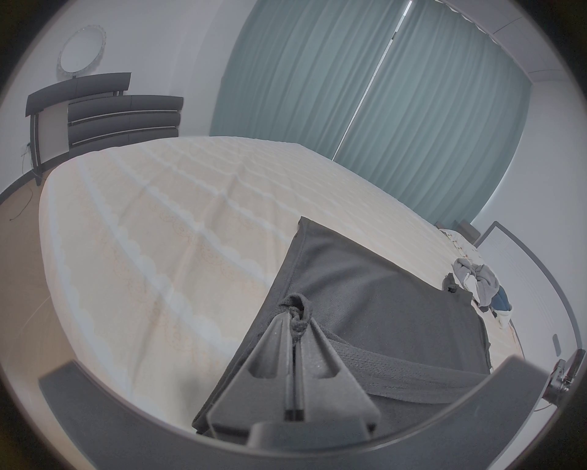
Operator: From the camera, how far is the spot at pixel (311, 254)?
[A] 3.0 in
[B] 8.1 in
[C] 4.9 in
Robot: B
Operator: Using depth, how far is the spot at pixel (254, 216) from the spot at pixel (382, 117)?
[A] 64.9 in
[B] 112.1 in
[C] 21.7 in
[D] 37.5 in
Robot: A
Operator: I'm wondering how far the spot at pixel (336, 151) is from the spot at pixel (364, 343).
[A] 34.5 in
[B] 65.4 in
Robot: B
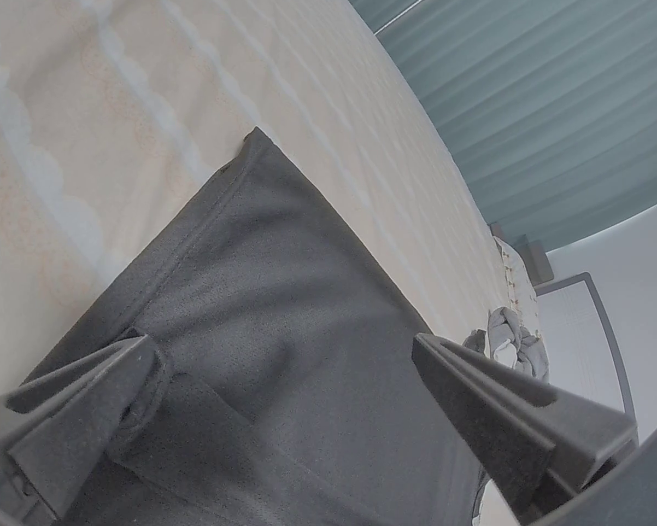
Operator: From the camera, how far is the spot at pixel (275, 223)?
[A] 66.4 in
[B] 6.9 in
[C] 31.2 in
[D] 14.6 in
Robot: B
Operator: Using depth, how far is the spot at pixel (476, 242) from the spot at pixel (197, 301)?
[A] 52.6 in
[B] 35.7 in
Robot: B
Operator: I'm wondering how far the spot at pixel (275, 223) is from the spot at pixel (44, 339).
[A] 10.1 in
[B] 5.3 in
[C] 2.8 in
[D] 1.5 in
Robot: B
